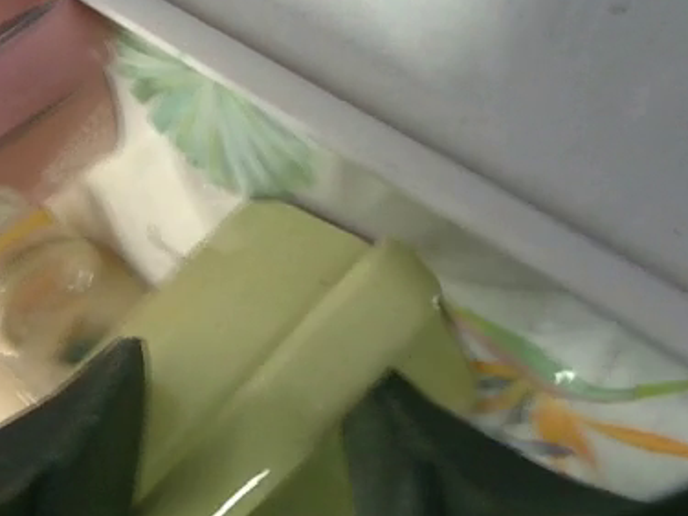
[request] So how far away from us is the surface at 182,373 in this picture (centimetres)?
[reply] Approximately 14.3cm
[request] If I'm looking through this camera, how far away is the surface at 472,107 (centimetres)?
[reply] Approximately 12.5cm
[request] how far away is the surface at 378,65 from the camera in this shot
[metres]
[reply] Approximately 0.133m
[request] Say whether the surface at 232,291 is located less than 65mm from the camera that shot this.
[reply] No
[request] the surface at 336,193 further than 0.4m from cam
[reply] No
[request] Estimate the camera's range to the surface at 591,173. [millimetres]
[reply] Approximately 118mm
